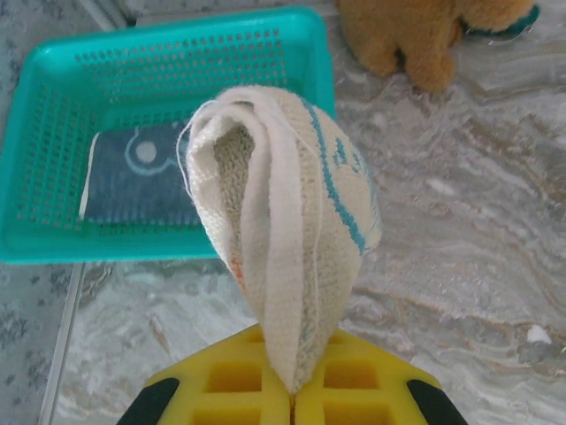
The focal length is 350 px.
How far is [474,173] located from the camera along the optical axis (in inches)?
15.70

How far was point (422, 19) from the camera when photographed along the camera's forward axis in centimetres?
35.7

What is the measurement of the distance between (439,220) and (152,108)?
15.79 inches

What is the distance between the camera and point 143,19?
55.2 centimetres

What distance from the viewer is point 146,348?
1.318 feet

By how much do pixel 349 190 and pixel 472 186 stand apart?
1.217 ft

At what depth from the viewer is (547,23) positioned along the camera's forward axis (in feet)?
1.423

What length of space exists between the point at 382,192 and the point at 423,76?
0.485 ft

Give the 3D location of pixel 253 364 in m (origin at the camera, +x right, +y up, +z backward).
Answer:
(-0.007, -0.031, -0.071)

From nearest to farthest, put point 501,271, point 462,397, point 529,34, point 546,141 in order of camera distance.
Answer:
point 462,397 < point 501,271 < point 546,141 < point 529,34

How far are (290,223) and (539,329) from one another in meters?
0.398

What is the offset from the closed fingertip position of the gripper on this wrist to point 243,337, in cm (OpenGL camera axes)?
(-1.1, 0.6, 1.2)

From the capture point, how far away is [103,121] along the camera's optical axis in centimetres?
48.4

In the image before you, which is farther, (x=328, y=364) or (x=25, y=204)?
(x=25, y=204)

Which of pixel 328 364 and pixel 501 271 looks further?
pixel 501 271

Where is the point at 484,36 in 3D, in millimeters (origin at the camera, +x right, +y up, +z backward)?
(250, 224, -436)

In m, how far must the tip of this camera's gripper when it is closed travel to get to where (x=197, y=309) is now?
0.339

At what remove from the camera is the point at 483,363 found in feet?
1.142

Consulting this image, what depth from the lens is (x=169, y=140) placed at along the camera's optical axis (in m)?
0.439

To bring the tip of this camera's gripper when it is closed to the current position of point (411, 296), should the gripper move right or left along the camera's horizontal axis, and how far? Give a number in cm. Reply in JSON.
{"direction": "right", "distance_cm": 13.3}

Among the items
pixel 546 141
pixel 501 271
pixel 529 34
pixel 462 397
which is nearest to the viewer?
pixel 462 397

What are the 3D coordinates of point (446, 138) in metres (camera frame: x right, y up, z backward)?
(0.191, 0.089, -0.415)

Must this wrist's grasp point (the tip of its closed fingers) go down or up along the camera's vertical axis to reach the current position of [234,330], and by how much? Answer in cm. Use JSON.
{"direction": "down", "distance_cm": 9.8}

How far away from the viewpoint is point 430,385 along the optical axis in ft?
0.202

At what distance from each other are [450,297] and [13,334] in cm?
50.3

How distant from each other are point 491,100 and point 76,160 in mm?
524
